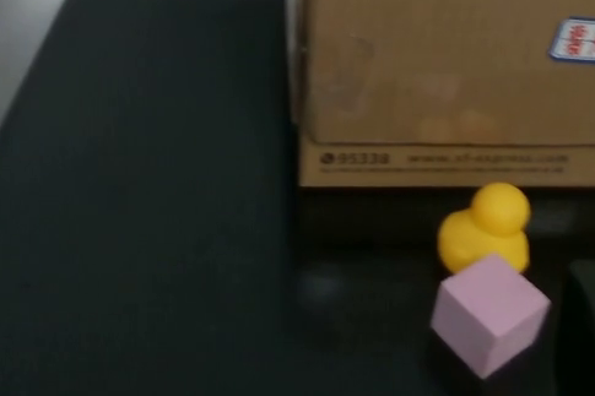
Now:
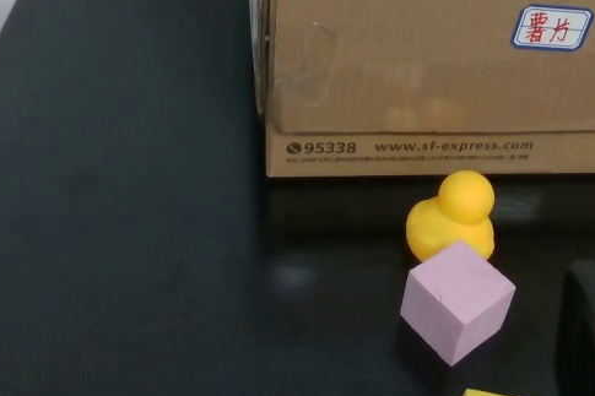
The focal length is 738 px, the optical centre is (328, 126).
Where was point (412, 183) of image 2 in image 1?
[445, 194]
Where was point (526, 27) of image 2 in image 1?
[565, 40]
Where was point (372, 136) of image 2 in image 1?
[405, 147]
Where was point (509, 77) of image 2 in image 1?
[546, 91]
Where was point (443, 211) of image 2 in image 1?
[476, 223]
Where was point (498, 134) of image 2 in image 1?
[534, 147]
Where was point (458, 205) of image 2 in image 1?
[491, 217]
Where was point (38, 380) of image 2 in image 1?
[75, 381]
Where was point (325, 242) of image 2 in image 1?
[358, 252]
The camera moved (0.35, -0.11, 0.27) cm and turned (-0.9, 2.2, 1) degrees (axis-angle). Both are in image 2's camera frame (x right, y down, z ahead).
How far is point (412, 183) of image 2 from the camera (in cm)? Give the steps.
Match in image 1: (445, 194)
Lens distortion: small
Corrected for the turn = (445, 194) rotated by (0.9, -2.2, -1) degrees = (417, 180)
Disparity in x = 417 - 412 = 5 px, too small to triangulate
Estimated depth ≈ 45.5 cm
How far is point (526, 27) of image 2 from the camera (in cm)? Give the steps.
Match in image 1: (565, 40)
Lens distortion: small
Corrected for the turn = (565, 40) rotated by (0.9, -2.2, -1) degrees = (533, 25)
Disparity in x = 533 - 526 = 7 px, too small to triangulate
Estimated depth ≈ 37.8 cm
